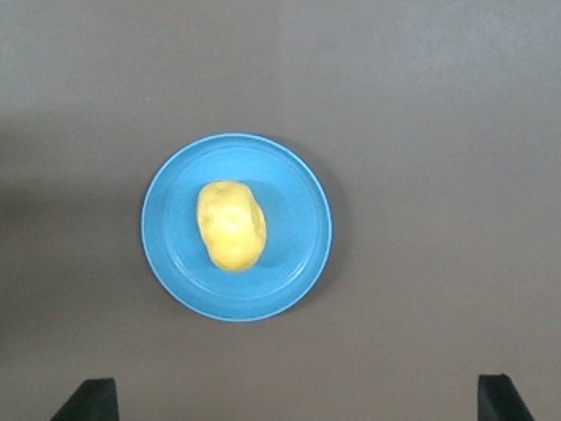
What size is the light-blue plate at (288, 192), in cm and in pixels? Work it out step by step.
Physical size ≈ 19.9 cm
Edge pixels: (141, 227), (331, 227)
Size in pixels = 331 - 141 = 190 px
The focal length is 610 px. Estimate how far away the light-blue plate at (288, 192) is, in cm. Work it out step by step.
Distance = focal length * physical size / size in pixels = 610 * 19.9 / 190 = 63.9 cm
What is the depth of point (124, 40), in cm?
63.4
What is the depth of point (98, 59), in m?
0.64
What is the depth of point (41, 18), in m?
0.64
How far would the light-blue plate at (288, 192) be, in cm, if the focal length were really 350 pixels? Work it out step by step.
Distance = focal length * physical size / size in pixels = 350 * 19.9 / 190 = 36.7 cm
